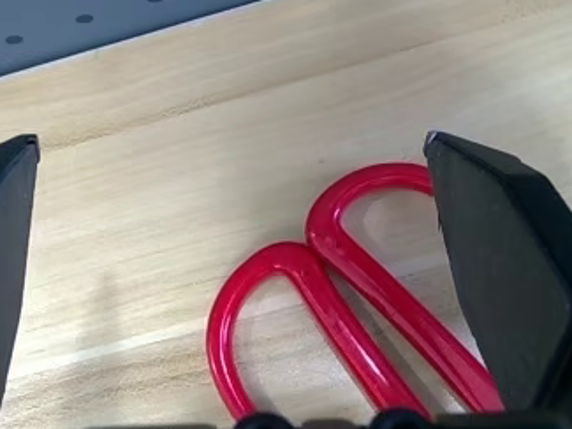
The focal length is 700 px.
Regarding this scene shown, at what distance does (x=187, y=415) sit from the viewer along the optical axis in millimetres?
207

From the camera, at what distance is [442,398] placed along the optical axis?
0.198 meters

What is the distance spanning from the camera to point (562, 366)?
3.64 inches

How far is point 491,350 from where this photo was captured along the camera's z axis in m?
0.112

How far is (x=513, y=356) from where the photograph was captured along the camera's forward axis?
0.342 ft
